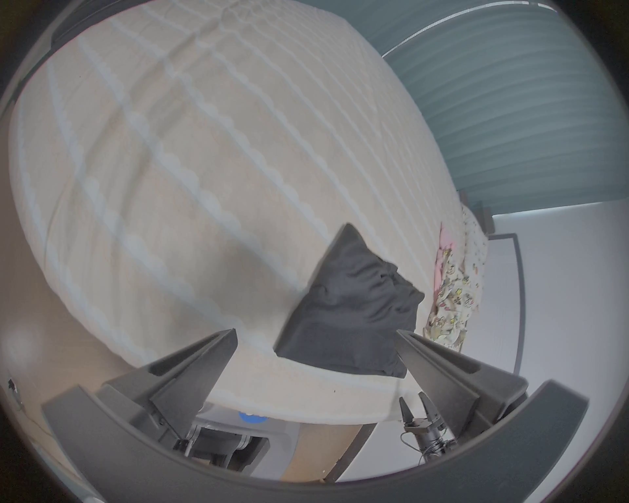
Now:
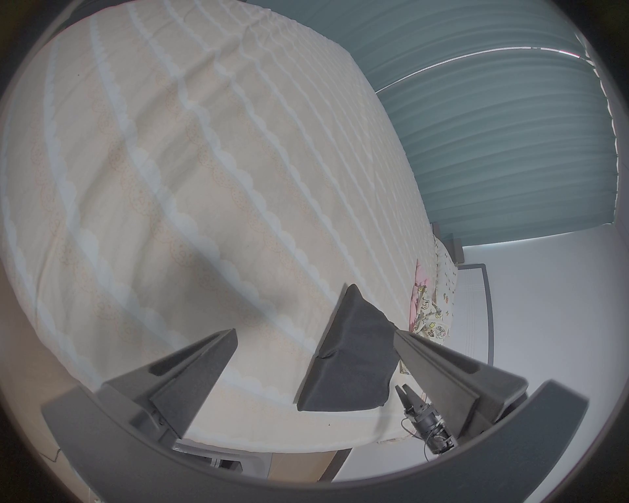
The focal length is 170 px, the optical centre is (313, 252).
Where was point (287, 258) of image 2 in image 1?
[273, 192]
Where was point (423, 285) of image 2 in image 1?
[448, 248]
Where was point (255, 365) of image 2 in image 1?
[237, 302]
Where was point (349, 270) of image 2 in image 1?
[351, 214]
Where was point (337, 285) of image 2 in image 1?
[335, 225]
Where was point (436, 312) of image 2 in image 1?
[464, 278]
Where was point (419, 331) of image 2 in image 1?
[444, 299]
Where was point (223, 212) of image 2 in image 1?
[204, 149]
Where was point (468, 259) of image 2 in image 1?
[499, 229]
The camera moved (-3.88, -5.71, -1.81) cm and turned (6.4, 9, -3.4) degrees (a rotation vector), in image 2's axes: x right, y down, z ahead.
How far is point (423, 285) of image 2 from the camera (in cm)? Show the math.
In image 1: (448, 248)
Lens distortion: too large to triangulate
Depth ~ 60.8 cm
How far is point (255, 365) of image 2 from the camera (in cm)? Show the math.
In image 1: (237, 302)
Lens distortion: too large to triangulate
Depth ~ 14.9 cm
